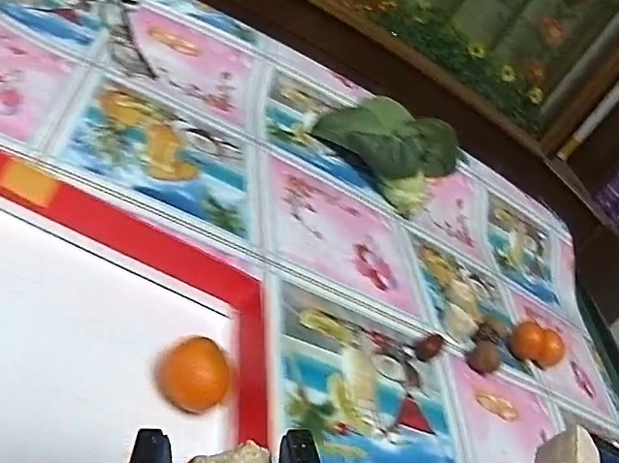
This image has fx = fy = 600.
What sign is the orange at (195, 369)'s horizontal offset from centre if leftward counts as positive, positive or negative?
Positive.
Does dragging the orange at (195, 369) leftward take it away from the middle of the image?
Yes.
